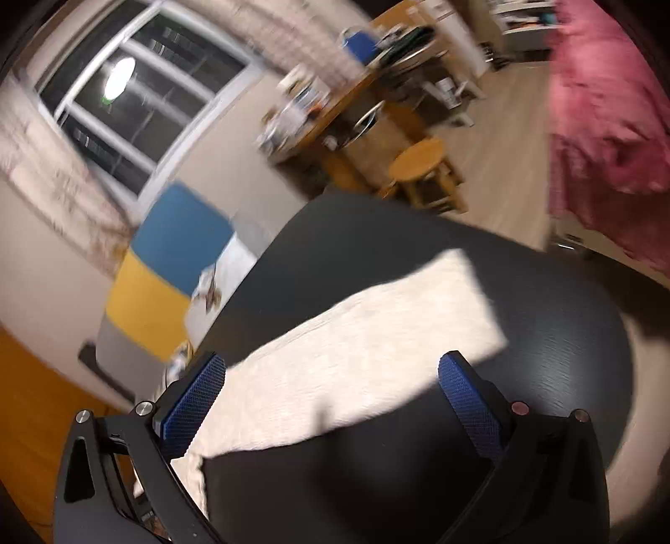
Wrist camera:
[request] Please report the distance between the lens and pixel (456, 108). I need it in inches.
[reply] Pixel (456, 108) is at a depth of 40.1 in.
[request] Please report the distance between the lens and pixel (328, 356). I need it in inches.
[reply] Pixel (328, 356) is at a depth of 8.3 in.
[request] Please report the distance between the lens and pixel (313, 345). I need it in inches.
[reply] Pixel (313, 345) is at a depth of 9.1 in.
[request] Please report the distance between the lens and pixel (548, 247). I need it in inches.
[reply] Pixel (548, 247) is at a depth of 21.0 in.
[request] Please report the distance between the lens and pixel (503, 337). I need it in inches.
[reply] Pixel (503, 337) is at a depth of 4.7 in.
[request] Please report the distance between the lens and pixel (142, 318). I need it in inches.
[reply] Pixel (142, 318) is at a depth of 38.8 in.
